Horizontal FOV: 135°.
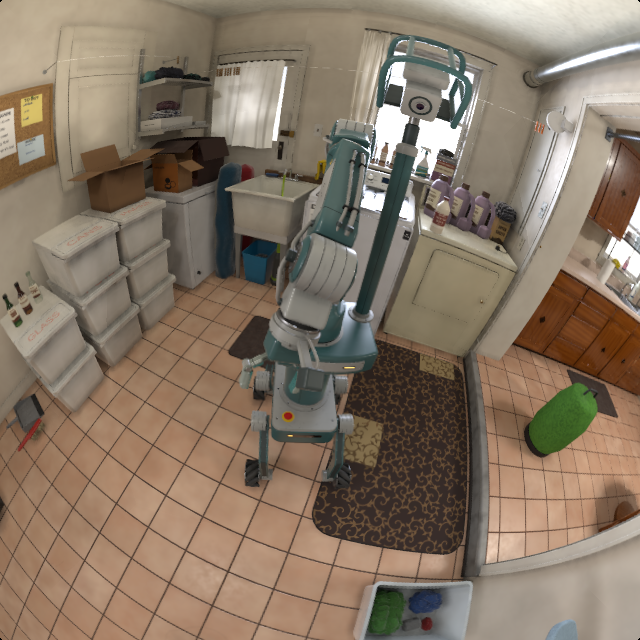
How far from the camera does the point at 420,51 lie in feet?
4.239

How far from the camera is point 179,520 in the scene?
0.916 meters

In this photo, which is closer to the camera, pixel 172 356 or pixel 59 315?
pixel 59 315

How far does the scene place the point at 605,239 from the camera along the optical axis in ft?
5.018

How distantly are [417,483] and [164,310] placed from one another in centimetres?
210.3

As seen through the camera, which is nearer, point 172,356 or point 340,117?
point 172,356

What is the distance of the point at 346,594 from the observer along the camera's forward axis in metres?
0.771

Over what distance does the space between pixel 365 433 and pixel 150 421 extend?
4.089 feet

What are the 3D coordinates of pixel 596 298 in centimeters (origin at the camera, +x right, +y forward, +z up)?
(233.4, 143.7, 18.1)

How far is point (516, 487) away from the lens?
1075 mm

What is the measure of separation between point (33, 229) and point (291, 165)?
2162 mm

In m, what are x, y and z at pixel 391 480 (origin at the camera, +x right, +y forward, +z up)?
(0.384, 1.251, -0.862)

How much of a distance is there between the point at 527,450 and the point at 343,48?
10.757 ft

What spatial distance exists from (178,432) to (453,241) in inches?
78.21

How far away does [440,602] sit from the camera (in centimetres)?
66.7

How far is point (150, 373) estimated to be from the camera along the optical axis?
150.2 centimetres

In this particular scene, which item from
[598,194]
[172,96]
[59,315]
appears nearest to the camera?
[59,315]

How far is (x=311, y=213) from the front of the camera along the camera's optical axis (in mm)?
1620

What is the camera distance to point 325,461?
1.306m

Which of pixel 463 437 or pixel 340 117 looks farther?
pixel 340 117

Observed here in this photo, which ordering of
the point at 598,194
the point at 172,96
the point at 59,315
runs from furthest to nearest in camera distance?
the point at 172,96, the point at 598,194, the point at 59,315

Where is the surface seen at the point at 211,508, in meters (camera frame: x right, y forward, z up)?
(-0.517, 1.006, -0.898)

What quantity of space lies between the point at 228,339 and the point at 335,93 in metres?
2.165
